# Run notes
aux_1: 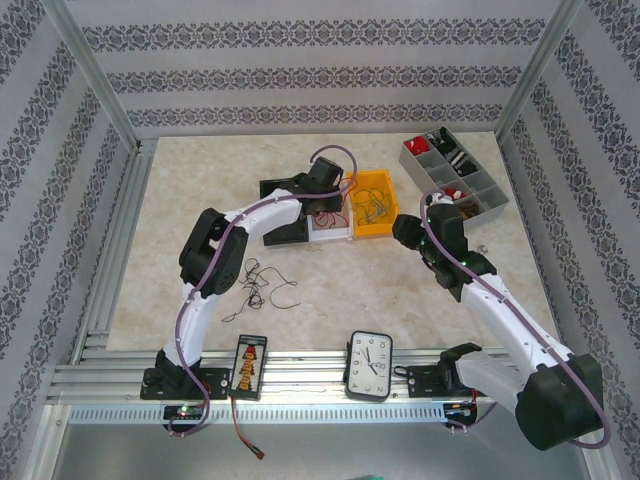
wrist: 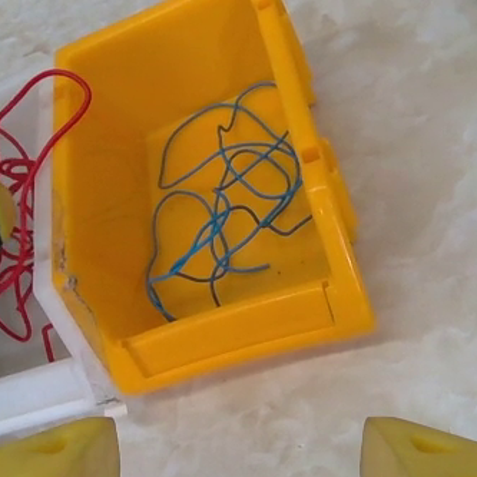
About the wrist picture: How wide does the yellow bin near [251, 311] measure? 5.3 in
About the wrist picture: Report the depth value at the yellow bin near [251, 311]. 9.3 in
